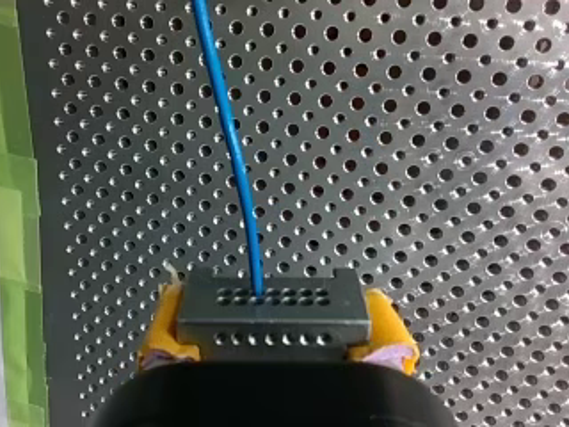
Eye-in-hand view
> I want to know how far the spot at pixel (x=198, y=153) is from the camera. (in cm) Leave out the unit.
37.2
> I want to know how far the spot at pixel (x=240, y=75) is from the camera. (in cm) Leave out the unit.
34.9
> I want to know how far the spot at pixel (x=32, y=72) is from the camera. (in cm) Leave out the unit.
37.5
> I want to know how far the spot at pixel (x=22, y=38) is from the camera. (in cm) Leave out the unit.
36.9
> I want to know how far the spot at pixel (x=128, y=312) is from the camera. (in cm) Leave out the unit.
42.7
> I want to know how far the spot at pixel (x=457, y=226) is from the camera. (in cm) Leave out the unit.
35.6
